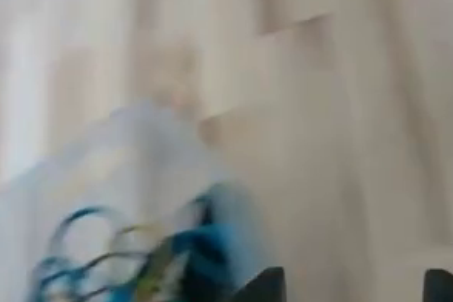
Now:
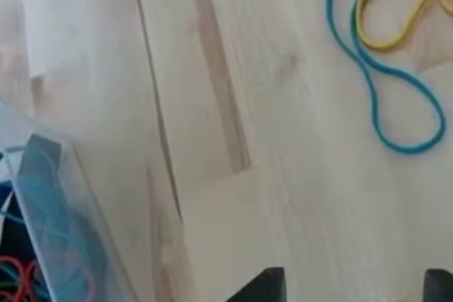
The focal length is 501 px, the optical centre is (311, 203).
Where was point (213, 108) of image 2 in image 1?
[412, 175]
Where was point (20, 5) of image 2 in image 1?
[195, 43]
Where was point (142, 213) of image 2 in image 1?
[326, 273]
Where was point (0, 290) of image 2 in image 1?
out of view
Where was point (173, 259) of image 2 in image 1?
out of view
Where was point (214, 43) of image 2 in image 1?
[415, 108]
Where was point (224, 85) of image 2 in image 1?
[425, 152]
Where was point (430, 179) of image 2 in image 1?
out of view
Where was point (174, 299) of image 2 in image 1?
out of view
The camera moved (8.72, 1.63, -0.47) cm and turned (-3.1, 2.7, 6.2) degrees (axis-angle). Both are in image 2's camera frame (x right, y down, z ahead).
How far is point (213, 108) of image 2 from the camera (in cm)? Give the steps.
In image 1: (412, 175)
Lens distortion: small
Without the rotation = (412, 175) rotated by (3.1, -2.7, -6.2) degrees = (383, 139)
Disparity in x = 383 - 213 = 170 px
Pixels from centre = 383 - 311 = 72 px
Depth = (focal length * move right - pixels from centre * move ahead) / disparity = (501 * 8.72 - 72 * (-0.47)) / 170 = (4368.72 - (-33.84)) / 170 = 4402.56 / 170 = 25.9 cm
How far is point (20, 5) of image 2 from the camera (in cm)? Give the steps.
In image 1: (195, 43)
Lens distortion: small
Without the rotation = (195, 43) rotated by (3.1, -2.7, -6.2) degrees = (149, 26)
Disparity in x = 149 - 20 = 129 px
Pixels from centre = 149 - 311 = -162 px
Depth = (focal length * move right - pixels from centre * move ahead) / disparity = (501 * 8.72 - (-162) * (-0.47)) / 129 = (4368.72 - 76.14) / 129 = 4292.58 / 129 = 33.3 cm
